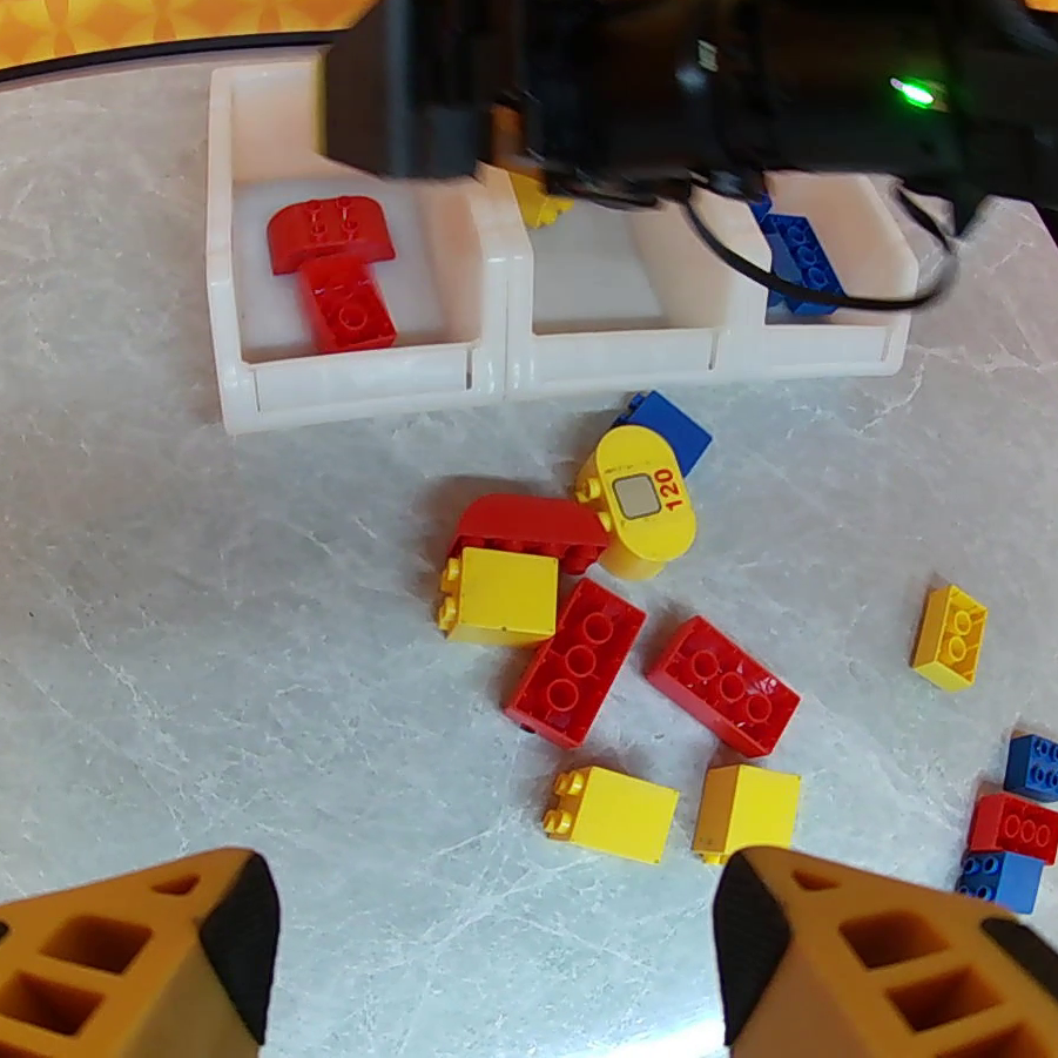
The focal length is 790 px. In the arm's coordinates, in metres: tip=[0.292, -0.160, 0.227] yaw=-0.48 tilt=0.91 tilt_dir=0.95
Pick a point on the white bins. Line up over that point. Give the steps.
White bins: pixel (364, 385)
Spot straight below the gripper: (343, 827)
Error right in the picture ≈ 0.003 m
Error up in the picture ≈ 0.175 m
Picture right, in the arm's axes = (cos(yaw), sin(yaw)) = (cos(-0.48), sin(-0.48)) = (0.887, -0.462)
Picture up, in the arm's axes = (-sin(yaw), cos(yaw)) = (0.462, 0.887)
Move = error right * picture right + error up * picture up = 0.003 * (0.887, -0.462) + 0.175 * (0.462, 0.887) = (0.084, 0.154) m
New position = tip + move = (0.292, -0.160) + (0.084, 0.154) = (0.376, -0.006) m
Distance to move = sqrt(0.084^2 + 0.154^2) = 0.175 m
Lined up before the move (within 0.02 m)? 0.175 >= 0.02, so no
